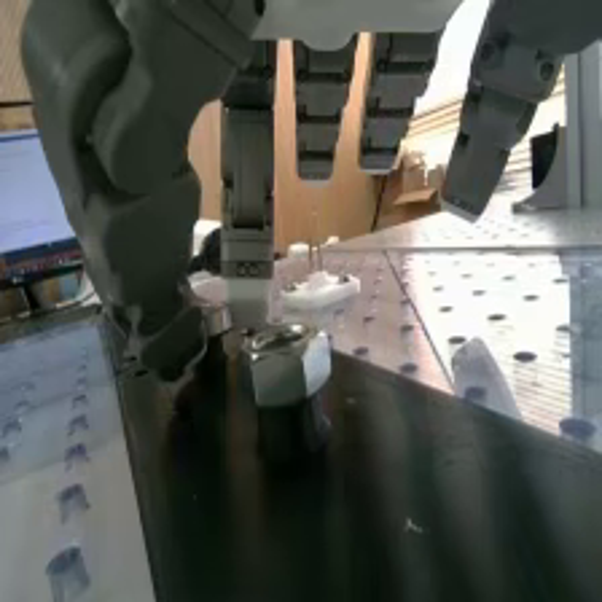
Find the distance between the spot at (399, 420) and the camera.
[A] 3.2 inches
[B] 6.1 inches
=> A
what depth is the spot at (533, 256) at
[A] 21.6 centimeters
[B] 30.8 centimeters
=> A
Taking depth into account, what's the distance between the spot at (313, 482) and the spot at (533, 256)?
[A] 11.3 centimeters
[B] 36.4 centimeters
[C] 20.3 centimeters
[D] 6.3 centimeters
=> C
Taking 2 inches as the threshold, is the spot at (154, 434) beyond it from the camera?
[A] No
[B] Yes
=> B
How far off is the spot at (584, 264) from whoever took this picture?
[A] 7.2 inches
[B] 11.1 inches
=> A
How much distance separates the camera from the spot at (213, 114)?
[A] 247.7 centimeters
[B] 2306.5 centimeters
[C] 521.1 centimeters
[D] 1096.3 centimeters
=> A
